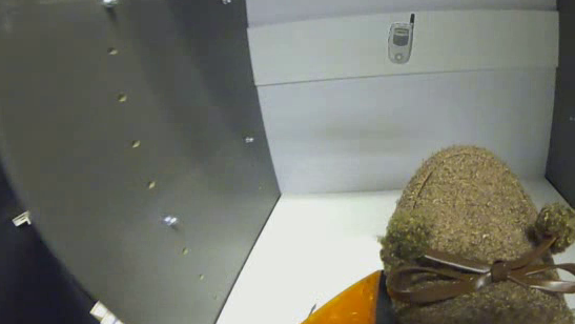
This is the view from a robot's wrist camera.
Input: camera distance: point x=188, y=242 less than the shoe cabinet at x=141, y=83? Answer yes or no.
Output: no
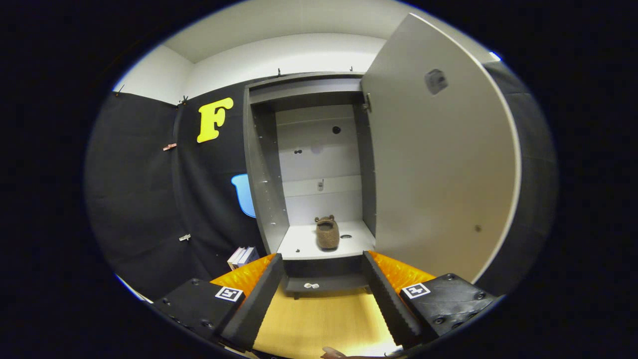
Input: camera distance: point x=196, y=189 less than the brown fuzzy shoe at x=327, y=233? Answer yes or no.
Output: no
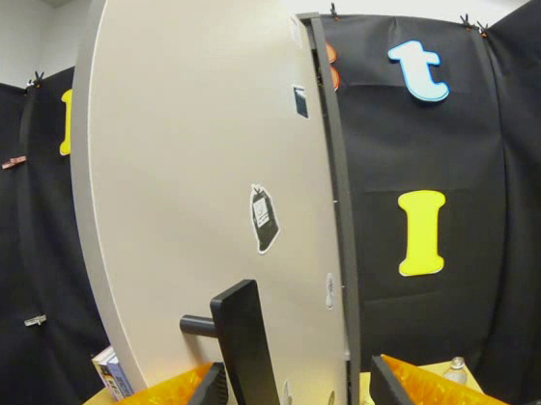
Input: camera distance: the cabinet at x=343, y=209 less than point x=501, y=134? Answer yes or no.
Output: yes
